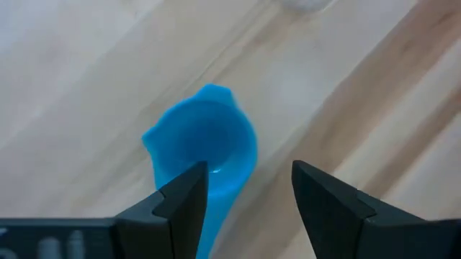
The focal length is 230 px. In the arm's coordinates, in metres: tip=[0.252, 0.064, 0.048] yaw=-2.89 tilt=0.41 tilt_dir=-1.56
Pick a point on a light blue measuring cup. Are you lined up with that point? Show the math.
Light blue measuring cup: at (205, 144)
Going straight down, the gripper lands at: (242, 164)
Error right in the picture ~ -0.023 m
Error up in the picture ~ 0.013 m
Picture right, in the arm's axes = (cos(yaw), sin(yaw)) = (cos(-2.89), sin(-2.89)) = (-0.969, -0.249)
Picture up, in the arm's axes = (-sin(yaw), cos(yaw)) = (0.249, -0.969)
Move = error right * picture right + error up * picture up = -0.023 * (-0.969, -0.249) + 0.013 * (0.249, -0.969) = (0.026, -0.007) m
Target = tip + move = (0.252, 0.064) + (0.026, -0.007) = (0.278, 0.057) m
Distance to move = sqrt(0.026**2 + (-0.007)**2) = 0.027 m
Lined up (within 0.02 m)? 0.027 >= 0.02, so no
